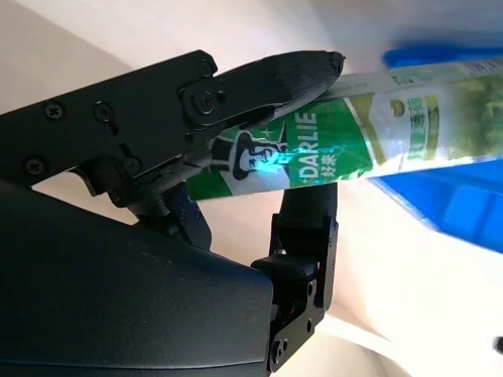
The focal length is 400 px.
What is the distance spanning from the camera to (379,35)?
22.5 centimetres

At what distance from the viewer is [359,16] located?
0.712 ft

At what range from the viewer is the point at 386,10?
0.662ft

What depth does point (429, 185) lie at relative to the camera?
10.94 inches

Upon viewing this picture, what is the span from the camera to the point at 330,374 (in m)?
0.784

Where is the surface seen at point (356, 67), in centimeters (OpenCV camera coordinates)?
(7.2, -8.4, 27.1)

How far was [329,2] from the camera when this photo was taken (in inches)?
8.54

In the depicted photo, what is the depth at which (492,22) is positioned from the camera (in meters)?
0.175

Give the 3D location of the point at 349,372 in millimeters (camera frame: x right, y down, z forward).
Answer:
(194, 362, 792)

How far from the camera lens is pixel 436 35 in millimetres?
201

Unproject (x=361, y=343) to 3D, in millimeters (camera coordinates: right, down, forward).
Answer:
(203, 286, 744)

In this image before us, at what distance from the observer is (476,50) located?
0.197 meters
